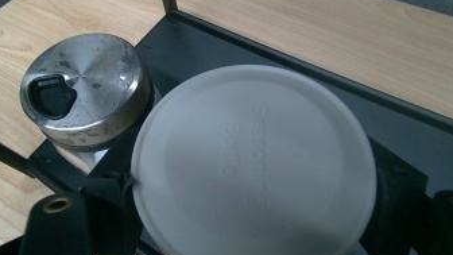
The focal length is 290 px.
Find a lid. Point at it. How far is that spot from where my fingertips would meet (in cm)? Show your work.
Where the fingertips would meet: pixel (234, 140), depth ≈ 11.2 cm
Lid: pixel (85, 84), depth ≈ 12.2 cm
Forward = object depth - fingertip depth = 12.2 - 11.2 = 1.0 cm
Right of the fingertips ≈ -6.1 cm
Down from the fingertips ≈ -2.3 cm
Straight-line distance = √(forward² + right² + down²) = √(1.0² + (-6.1)² + (-2.3)²) = 6.6 cm
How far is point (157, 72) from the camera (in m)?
0.266
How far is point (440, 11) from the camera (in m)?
1.238
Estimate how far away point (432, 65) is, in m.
0.264
